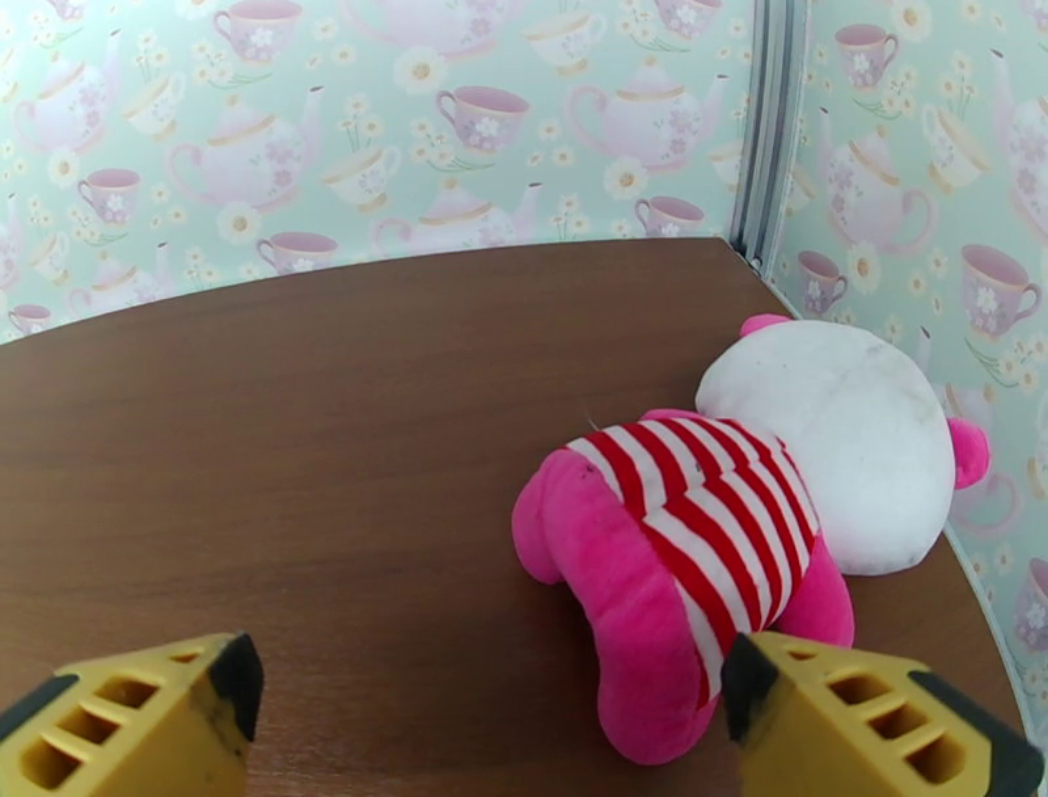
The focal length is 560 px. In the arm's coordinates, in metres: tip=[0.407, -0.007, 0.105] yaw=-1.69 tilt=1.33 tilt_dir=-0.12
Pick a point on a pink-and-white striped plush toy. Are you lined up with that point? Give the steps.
Pink-and-white striped plush toy: pixel (734, 526)
Spot straight below the gripper: (508, 768)
Offset right in the image ≈ 0.063 m
Offset up in the image ≈ 0.048 m
Image right, in the arm's axes = (cos(yaw), sin(yaw)) = (cos(-1.69), sin(-1.69)) = (-0.119, -0.993)
Image up, in the arm's axes = (-sin(yaw), cos(yaw)) = (0.993, -0.119)
Move = offset right · image right + offset up · image up = 0.063 · (-0.119, -0.993) + 0.048 · (0.993, -0.119) = (0.040, -0.068) m
New position = tip + move = (0.407, -0.007) + (0.040, -0.068) = (0.447, -0.075) m
Length of the move = √(0.040² + (-0.068)²) = 0.079 m
Lined up (within 0.02 m)? 0.079 ≥ 0.02, so no
